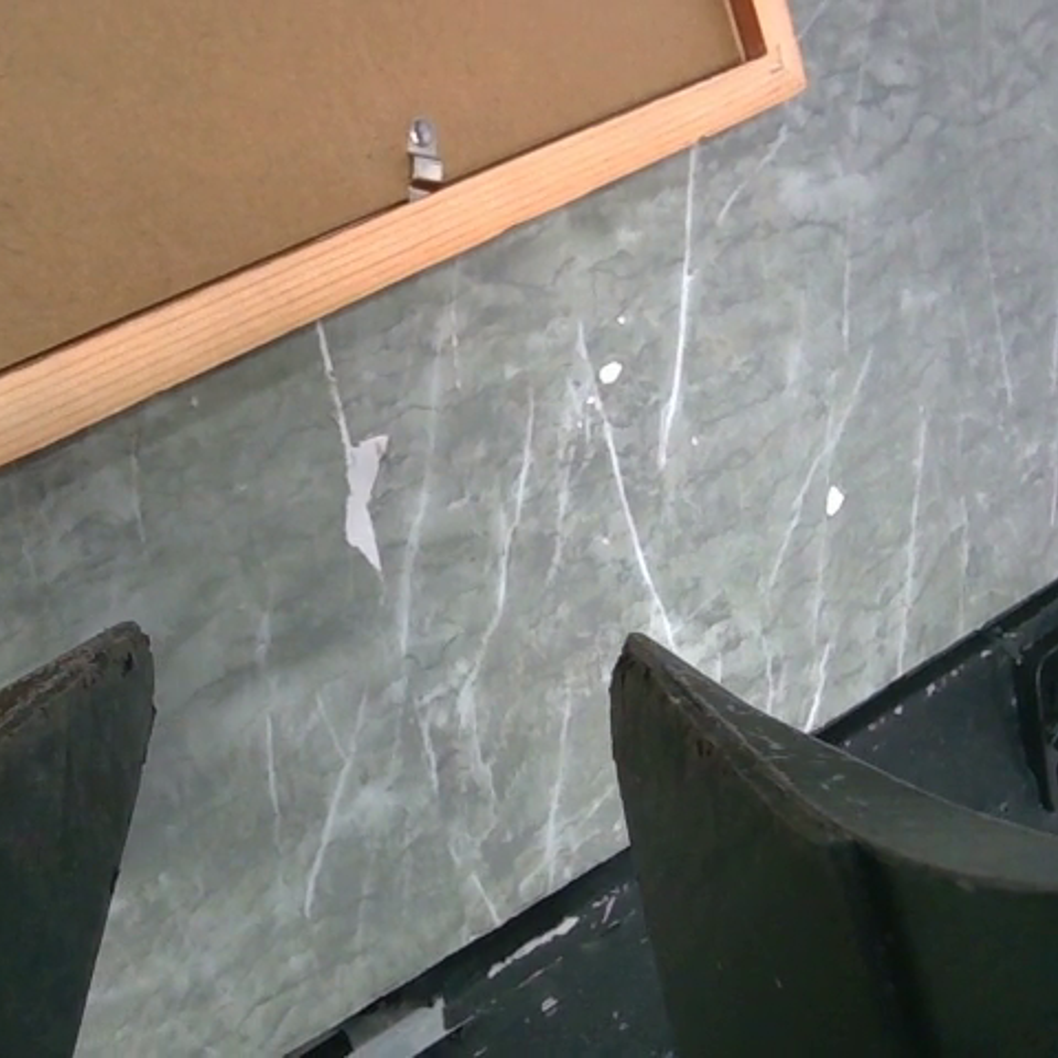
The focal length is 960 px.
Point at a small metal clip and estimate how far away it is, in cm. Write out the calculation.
Location: (426, 164)
Endpoints: (426, 117), (426, 195)
Size in pixels = 195 - 117 = 78 px
Physical size: about 1.8 cm
Distance = focal length * physical size / size in pixels = 960 * 1.8 / 78 = 22.2 cm
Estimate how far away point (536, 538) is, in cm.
25.4
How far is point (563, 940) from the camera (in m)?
0.263
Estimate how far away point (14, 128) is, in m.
0.172
